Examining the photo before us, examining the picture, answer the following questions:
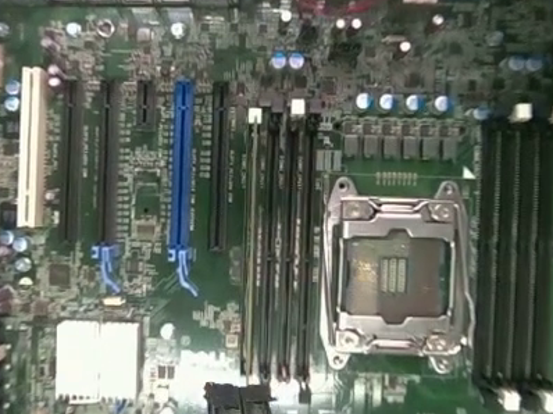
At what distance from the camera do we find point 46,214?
0.957 feet

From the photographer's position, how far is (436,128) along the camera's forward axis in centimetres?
30.5

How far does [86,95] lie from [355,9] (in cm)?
15.4

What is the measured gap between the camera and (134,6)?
0.294 m

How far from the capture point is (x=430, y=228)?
0.298m

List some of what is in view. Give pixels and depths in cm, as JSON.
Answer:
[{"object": "motherboard", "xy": [145, 235], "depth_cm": 29.6}]

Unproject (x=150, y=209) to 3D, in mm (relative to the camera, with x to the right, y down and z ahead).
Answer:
(-69, 1, 296)

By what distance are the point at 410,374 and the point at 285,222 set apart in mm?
106

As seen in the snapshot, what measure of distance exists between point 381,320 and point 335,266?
0.123 ft

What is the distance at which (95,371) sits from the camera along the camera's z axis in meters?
0.288

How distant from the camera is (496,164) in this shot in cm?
30.6

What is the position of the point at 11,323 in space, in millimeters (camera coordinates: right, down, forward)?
(-148, 65, 292)

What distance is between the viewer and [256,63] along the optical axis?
0.981 feet

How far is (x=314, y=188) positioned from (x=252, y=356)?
9.7 centimetres

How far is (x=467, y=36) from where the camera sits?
0.306 metres
